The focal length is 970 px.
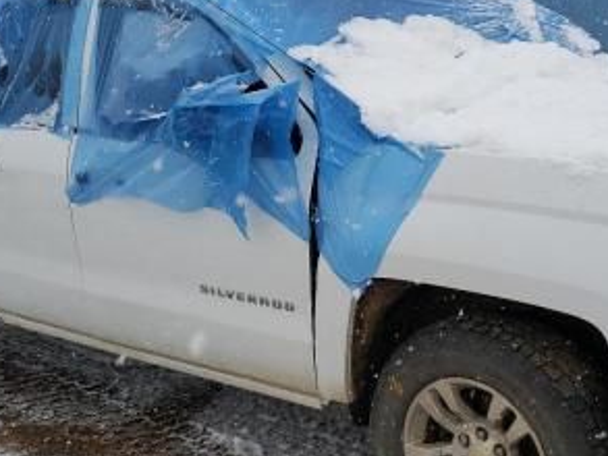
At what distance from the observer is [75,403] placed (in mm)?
4533

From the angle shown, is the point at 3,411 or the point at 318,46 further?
the point at 3,411

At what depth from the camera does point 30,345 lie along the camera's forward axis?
5.47 m

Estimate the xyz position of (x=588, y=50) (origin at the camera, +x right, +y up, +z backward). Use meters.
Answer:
(1.31, 0.82, -4.42)

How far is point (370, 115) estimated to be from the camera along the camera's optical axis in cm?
285

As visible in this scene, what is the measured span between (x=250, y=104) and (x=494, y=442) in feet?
4.02

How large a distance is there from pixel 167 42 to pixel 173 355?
1.13 metres

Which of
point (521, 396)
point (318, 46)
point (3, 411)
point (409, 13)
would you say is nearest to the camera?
point (521, 396)

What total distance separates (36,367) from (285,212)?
2589mm

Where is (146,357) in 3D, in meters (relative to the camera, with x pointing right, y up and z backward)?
(-0.59, -0.49, -3.69)

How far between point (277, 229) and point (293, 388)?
54 centimetres

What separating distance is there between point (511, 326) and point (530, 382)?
0.18 m

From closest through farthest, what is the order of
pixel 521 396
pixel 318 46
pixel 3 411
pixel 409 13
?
pixel 521 396
pixel 318 46
pixel 409 13
pixel 3 411

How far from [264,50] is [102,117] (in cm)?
78

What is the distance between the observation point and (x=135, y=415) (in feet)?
14.2

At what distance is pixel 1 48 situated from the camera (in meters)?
4.26

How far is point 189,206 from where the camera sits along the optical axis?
325 centimetres

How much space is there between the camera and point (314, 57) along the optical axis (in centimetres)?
310

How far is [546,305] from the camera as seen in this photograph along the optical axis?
2468 millimetres

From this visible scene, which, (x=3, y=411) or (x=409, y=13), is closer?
(x=409, y=13)

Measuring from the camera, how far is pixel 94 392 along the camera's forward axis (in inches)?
183

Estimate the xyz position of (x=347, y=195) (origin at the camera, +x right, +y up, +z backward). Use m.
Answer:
(0.13, 0.09, -2.86)
